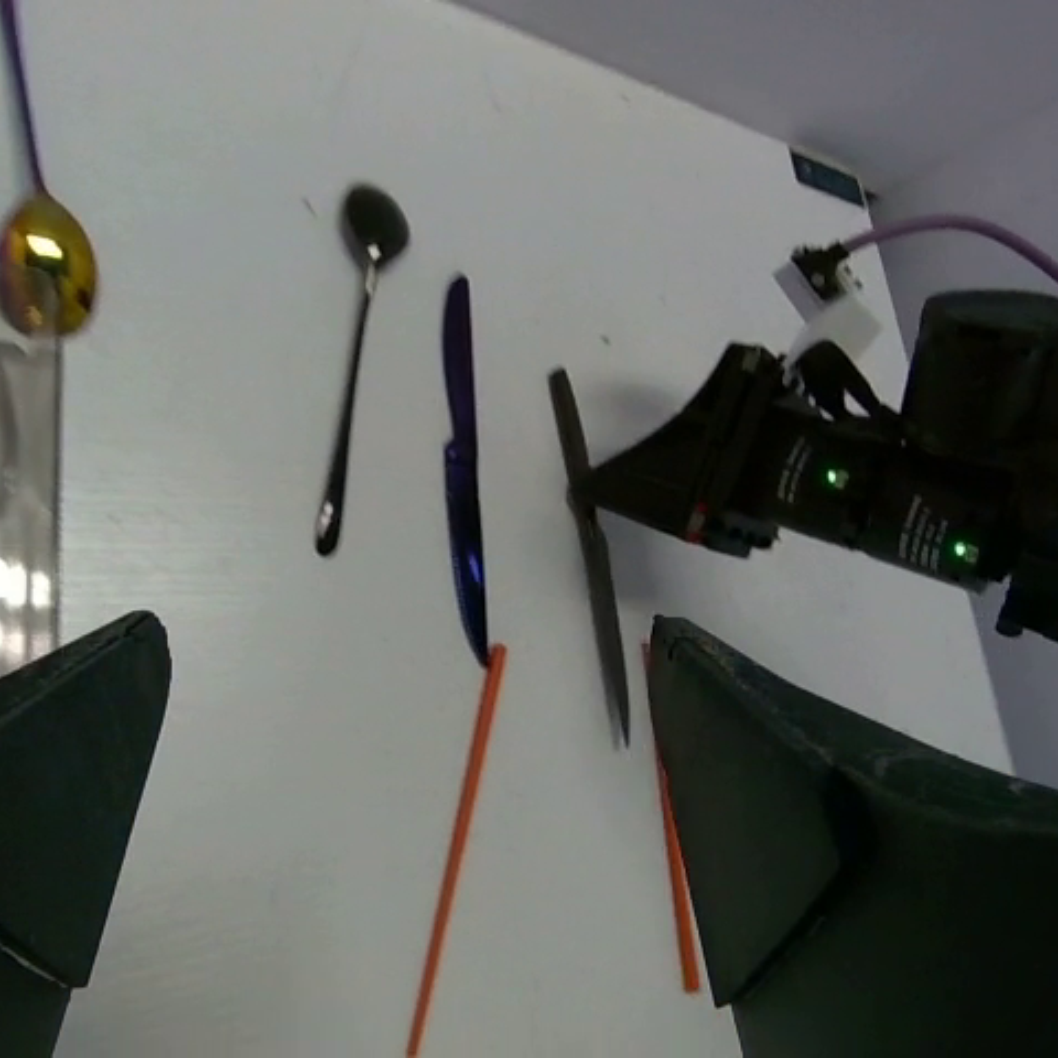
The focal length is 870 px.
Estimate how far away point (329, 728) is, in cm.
38.3
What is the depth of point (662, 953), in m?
0.458
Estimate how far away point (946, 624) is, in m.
0.703
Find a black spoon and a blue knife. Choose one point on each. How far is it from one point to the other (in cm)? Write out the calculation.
Black spoon: pixel (375, 225), depth ~ 45.4 cm
Blue knife: pixel (459, 457), depth ~ 45.6 cm
Offset in the image plane ~ 12.9 cm
Depth offset = 45.6 - 45.4 = 0.2 cm
Total distance = sqrt(offset in the image plane**2 + depth offset**2) = sqrt(12.9**2 + 0.2**2) = 12.9 cm
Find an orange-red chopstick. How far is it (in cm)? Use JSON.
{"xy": [499, 651], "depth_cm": 44.1}
